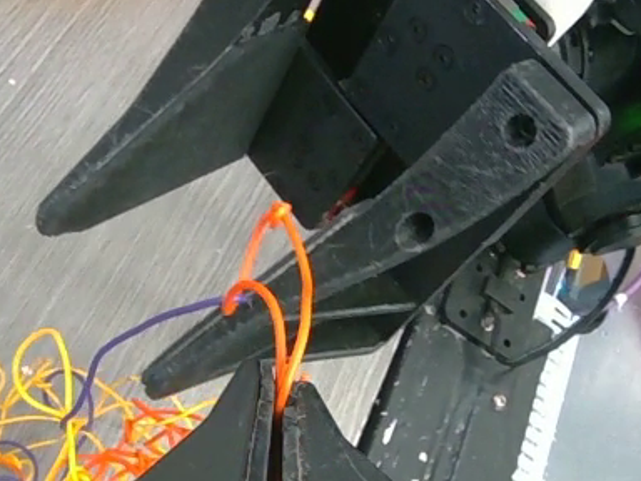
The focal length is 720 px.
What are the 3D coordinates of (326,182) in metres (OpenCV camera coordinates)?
(0.002, -0.017, 0.225)

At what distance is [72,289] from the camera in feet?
1.310

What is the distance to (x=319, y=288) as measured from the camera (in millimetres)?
177

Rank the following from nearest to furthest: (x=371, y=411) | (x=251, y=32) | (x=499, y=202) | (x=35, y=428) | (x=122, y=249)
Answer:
(x=499, y=202) < (x=251, y=32) < (x=35, y=428) < (x=122, y=249) < (x=371, y=411)

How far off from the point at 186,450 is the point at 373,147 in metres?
0.131

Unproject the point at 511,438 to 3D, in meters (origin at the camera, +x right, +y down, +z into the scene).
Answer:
(0.131, 0.137, 0.493)

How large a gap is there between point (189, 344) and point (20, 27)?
341mm

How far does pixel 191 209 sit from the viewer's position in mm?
450

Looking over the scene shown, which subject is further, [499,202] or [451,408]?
[451,408]

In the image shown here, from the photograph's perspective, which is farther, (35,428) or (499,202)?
(35,428)

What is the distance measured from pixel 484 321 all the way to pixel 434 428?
8.7 cm

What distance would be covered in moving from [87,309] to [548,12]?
303mm

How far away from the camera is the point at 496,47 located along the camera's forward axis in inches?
6.73

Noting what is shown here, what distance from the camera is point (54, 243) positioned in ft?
1.326

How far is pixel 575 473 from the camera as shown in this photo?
0.510 metres

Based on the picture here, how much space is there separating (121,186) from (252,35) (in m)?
0.055

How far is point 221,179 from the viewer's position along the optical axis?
1.535 feet

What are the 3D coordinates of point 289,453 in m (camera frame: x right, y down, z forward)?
(-0.004, 0.028, 0.094)

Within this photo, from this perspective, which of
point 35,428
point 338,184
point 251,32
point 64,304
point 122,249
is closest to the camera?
point 251,32

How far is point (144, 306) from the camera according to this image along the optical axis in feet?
1.361

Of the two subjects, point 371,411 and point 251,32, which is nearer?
point 251,32

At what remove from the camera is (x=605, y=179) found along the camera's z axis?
0.427 meters

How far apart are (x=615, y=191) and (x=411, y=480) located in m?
0.214
